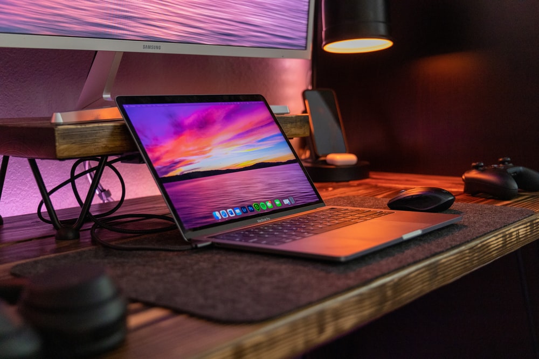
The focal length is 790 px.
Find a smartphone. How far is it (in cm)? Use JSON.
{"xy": [324, 123], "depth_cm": 145.1}
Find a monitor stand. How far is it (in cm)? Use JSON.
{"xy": [95, 93], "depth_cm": 105.5}
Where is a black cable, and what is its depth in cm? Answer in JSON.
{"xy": [109, 219], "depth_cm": 101.9}
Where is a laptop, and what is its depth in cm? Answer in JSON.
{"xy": [250, 180], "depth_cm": 96.5}
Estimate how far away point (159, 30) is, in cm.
106.7
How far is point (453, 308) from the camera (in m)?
1.31
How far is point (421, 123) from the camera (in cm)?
142.1
